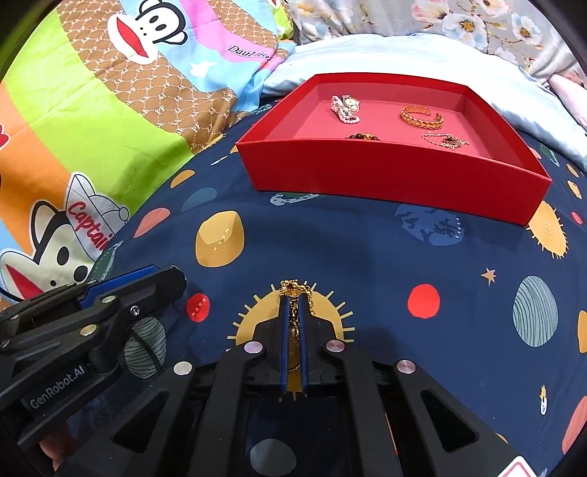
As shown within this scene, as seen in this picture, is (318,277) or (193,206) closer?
(318,277)

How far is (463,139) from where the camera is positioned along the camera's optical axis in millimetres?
188

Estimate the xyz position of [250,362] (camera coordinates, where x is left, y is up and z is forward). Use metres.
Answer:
(0.016, -0.041, 0.071)

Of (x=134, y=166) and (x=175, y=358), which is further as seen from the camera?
(x=134, y=166)

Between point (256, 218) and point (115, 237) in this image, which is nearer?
point (256, 218)

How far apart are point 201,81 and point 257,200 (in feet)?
1.158

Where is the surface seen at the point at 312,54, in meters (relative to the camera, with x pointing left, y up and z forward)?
(-0.049, 0.550, 0.473)

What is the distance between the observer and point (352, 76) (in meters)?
0.259

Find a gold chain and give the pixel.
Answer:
(293,288)

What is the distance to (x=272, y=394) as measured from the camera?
0.066 meters

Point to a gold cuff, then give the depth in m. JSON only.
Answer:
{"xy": [421, 117], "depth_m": 0.226}

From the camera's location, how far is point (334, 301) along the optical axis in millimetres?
123

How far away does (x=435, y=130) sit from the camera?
0.672 ft

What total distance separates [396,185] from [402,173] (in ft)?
0.038

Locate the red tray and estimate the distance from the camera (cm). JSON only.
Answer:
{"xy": [385, 183], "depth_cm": 14.1}

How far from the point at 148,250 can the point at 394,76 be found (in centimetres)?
37.6

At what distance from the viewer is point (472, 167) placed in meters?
0.102

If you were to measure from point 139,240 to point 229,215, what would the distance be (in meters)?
0.107

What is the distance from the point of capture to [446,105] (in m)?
0.232

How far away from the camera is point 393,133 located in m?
0.212

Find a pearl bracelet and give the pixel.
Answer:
[345, 108]
